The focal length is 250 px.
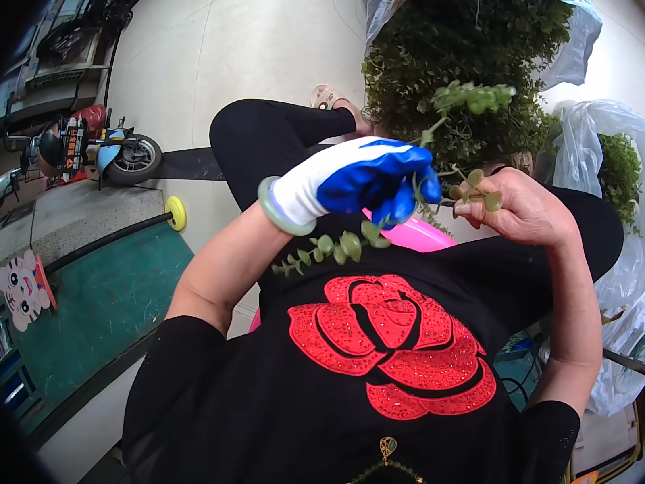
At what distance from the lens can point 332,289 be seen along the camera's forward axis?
27.5 cm

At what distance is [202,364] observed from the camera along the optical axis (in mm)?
1517

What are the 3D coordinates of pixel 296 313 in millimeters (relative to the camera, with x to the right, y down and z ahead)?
(-24, 62, 209)

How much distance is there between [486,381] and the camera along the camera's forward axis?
0.494ft

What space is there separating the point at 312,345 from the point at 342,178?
0.136m

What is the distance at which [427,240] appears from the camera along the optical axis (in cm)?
43.5

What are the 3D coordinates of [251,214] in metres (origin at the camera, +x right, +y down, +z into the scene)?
(-0.073, -0.028, 0.247)

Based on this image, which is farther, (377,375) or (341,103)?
(341,103)

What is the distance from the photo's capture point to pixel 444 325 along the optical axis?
211 mm

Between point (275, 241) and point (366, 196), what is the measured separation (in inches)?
4.24

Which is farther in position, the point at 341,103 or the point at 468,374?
the point at 341,103

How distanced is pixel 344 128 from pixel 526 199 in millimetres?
478

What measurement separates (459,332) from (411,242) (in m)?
0.241

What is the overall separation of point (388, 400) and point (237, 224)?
21.6cm

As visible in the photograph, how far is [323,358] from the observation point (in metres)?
0.172

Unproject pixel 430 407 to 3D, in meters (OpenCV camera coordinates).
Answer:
(0.082, 0.133, 0.150)

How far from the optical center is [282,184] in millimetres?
232

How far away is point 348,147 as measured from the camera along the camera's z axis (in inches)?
8.04

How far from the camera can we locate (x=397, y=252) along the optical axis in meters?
0.332

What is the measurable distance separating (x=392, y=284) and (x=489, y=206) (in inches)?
5.31
